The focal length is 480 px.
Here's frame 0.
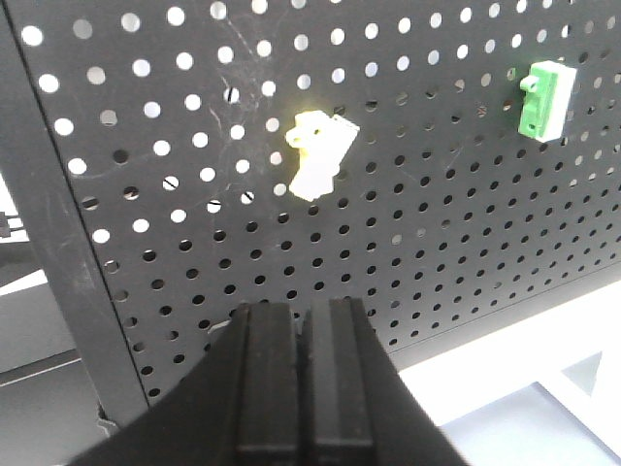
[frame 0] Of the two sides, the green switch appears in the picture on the right.
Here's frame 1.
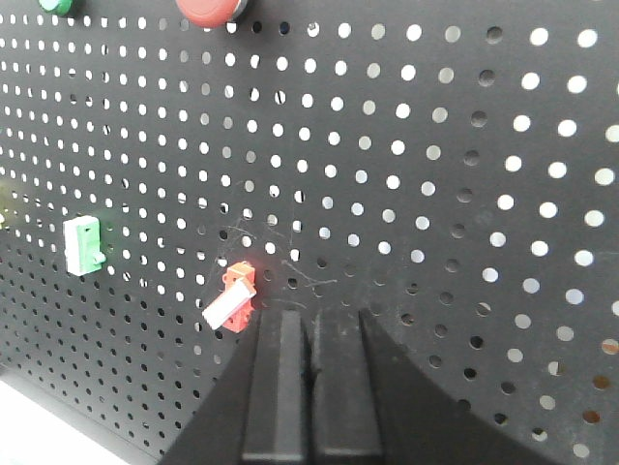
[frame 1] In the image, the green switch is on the left.
